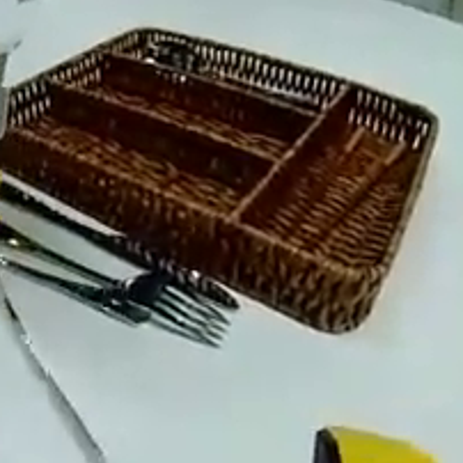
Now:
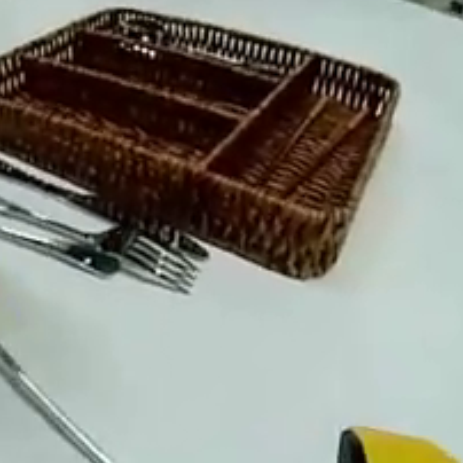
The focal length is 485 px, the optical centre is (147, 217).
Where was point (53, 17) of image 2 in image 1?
[80, 39]
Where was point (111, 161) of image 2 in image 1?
[138, 206]
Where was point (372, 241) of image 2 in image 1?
[407, 289]
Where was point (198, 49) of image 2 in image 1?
[230, 74]
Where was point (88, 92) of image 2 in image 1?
[116, 121]
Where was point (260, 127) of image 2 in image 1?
[294, 167]
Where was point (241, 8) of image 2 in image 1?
[275, 27]
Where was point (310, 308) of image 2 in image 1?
[342, 363]
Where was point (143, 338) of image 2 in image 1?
[169, 394]
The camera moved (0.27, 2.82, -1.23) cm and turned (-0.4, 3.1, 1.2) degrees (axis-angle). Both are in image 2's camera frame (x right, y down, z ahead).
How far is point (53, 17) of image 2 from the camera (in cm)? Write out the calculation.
Same point in image 1: (80, 39)
Lens distortion: too large to triangulate
Depth ≈ 69.7 cm
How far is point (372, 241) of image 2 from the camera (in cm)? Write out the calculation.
Same point in image 1: (407, 289)
Lens distortion: too large to triangulate
Depth ≈ 33.1 cm
